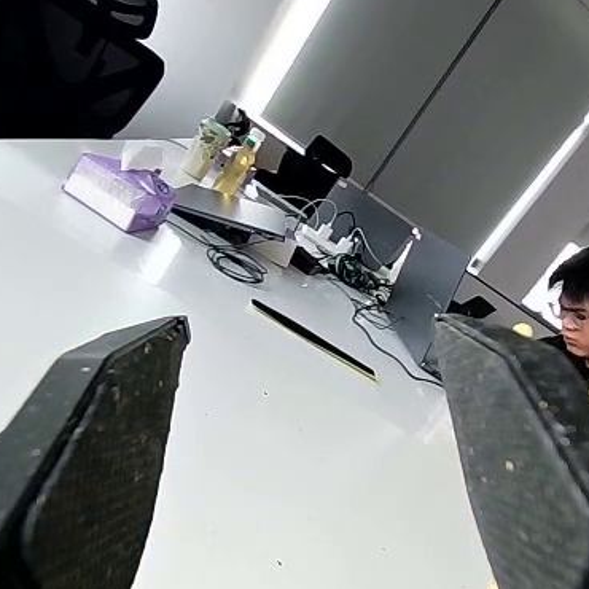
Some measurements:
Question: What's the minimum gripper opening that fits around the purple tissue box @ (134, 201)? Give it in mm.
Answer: 67

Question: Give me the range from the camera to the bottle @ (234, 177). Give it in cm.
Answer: 117.7

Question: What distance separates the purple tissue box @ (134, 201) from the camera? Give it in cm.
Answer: 59.2

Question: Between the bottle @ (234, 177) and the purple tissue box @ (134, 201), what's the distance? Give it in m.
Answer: 0.612

